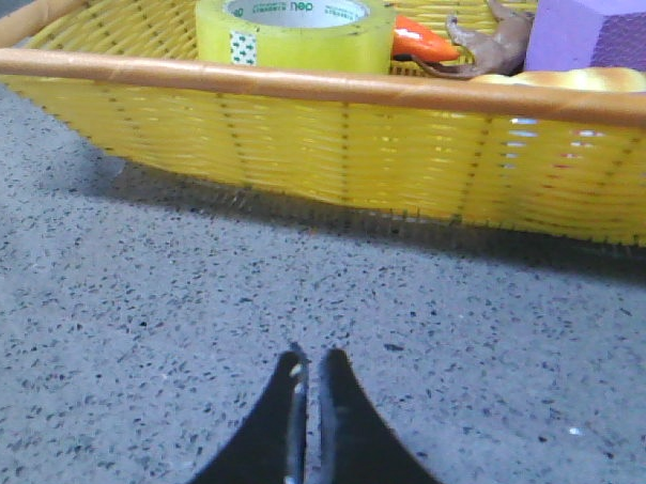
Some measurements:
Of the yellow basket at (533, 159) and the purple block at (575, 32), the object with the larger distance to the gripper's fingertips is the purple block.
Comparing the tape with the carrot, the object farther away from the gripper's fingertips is the carrot.
